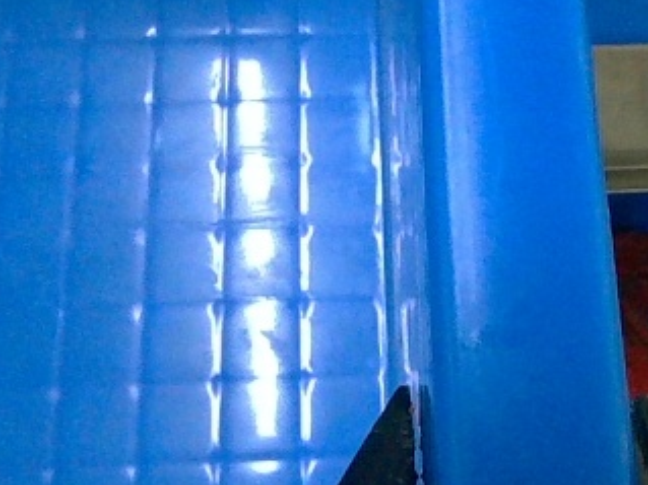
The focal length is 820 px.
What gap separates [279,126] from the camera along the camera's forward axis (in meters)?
0.248

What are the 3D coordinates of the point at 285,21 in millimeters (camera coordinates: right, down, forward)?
(-12, -69, 255)

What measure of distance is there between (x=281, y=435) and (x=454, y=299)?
6.31 inches

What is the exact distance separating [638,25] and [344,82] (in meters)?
0.291

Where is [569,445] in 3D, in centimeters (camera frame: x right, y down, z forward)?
(2.1, 1.7, 6.8)

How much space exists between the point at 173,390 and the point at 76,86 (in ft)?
0.314

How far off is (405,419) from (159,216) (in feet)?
0.554

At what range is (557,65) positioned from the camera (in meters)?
0.076

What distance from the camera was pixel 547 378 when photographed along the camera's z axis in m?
0.069

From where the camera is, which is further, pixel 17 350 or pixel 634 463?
pixel 17 350

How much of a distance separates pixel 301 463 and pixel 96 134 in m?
0.113

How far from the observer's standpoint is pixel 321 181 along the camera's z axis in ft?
0.798

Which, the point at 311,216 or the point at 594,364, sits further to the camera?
the point at 311,216

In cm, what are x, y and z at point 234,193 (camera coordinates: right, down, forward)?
(-2.6, -1.4, 24.4)

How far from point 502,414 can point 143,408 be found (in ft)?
0.572

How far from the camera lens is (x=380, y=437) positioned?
8.4cm

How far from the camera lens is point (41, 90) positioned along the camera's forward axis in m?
0.254

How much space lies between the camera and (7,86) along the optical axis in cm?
25.4

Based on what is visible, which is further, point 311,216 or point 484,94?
point 311,216

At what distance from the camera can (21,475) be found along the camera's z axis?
0.227 metres

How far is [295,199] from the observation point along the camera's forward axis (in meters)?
0.242
